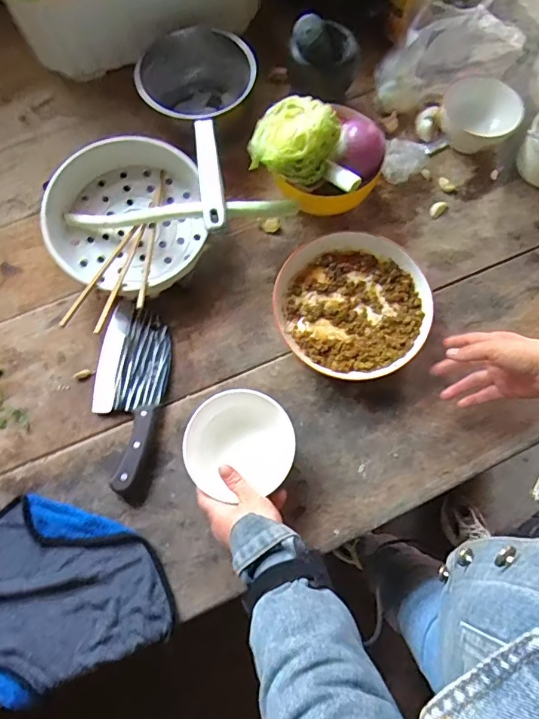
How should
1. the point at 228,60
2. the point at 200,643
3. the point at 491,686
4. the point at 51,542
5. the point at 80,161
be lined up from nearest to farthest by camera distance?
the point at 491,686
the point at 51,542
the point at 80,161
the point at 228,60
the point at 200,643

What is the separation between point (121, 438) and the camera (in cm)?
61.9

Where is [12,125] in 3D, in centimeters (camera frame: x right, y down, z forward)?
(-40.8, -37.2, 75.2)

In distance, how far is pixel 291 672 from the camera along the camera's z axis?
1.173 feet

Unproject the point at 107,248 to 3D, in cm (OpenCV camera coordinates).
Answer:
(-22.9, -15.7, 66.9)

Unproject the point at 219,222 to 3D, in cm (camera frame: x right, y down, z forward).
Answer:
(-6.3, -17.2, 59.3)

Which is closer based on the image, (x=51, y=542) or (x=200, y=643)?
(x=51, y=542)

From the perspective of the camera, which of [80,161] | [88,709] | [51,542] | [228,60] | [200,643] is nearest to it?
[51,542]

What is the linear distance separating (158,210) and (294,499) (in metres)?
0.416

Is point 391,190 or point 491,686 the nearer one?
point 491,686

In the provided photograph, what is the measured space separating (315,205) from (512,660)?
57.1 cm

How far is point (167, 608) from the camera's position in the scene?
1.832ft

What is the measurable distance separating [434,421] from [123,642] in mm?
465

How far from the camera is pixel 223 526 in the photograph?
1.661 ft

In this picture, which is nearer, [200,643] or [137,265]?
[137,265]

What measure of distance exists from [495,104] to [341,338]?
16.78 inches

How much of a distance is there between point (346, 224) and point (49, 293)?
1.431 ft

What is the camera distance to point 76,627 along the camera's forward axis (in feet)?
1.830

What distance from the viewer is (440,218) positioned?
0.692 meters

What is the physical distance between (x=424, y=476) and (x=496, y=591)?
1.067 ft

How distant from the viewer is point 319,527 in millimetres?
589

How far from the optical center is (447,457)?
607mm

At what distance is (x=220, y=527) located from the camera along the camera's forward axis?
509mm
